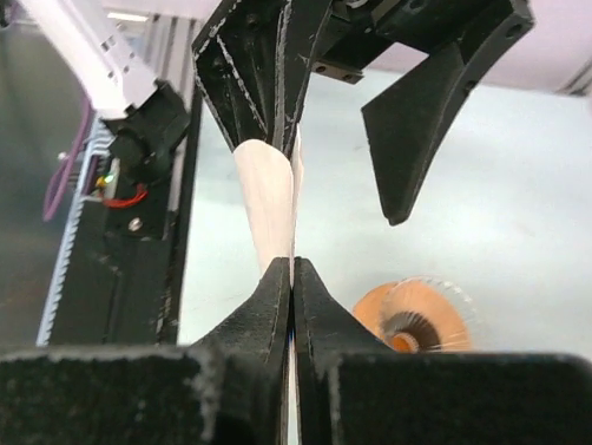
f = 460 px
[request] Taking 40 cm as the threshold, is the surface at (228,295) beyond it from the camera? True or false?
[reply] True
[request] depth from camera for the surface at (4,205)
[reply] Around 56.7 cm.
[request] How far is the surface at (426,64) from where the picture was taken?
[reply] 24.1 cm or so.
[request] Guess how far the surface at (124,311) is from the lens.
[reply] Looks like 53.2 cm.
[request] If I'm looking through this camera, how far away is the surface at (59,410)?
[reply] 3.1 cm, roughly.
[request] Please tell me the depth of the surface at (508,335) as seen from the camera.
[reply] Around 60.3 cm.
